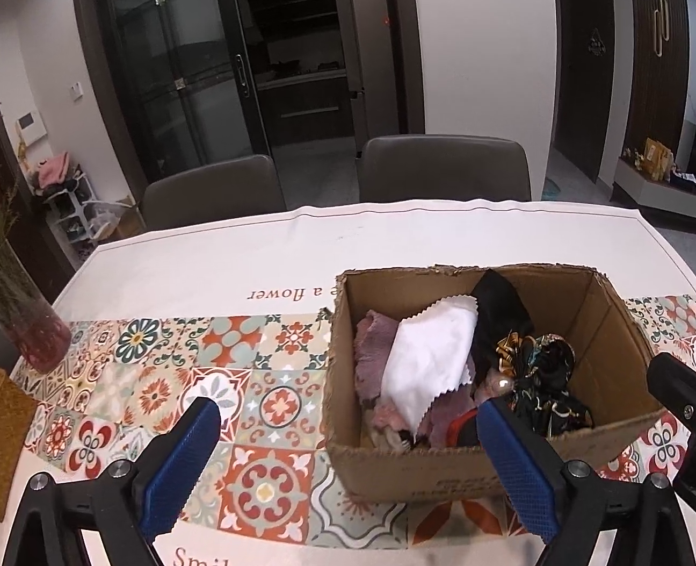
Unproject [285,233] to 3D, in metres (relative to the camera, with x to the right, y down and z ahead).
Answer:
(-0.120, -0.097, 0.627)

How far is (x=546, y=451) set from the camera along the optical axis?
0.233 ft

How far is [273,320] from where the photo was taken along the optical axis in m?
0.45

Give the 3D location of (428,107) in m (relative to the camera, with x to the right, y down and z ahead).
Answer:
(0.336, -0.744, 1.228)

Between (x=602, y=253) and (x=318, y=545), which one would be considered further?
(x=602, y=253)

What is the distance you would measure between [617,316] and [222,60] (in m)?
1.68

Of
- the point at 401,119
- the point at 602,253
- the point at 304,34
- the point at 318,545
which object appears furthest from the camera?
the point at 304,34

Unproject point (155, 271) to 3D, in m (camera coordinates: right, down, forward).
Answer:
(-0.397, -0.031, 0.601)

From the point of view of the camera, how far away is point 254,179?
0.69 meters

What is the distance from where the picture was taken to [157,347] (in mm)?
441

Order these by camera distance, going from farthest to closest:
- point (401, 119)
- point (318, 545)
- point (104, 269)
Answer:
point (401, 119) > point (104, 269) > point (318, 545)

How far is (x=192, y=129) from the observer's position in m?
1.46

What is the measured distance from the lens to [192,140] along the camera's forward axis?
150.1 centimetres

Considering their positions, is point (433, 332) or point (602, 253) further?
point (602, 253)

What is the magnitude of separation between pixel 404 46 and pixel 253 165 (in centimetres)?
89.2

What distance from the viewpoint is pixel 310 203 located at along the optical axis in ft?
7.29

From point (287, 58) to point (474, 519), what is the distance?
12.840 ft

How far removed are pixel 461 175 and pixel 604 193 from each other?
8.213 ft

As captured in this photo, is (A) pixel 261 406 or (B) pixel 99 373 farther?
(B) pixel 99 373

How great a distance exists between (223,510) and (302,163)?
2.95 metres

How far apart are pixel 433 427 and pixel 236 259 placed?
46.9 centimetres

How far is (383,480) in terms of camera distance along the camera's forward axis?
18.4 centimetres

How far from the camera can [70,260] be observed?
1571 millimetres
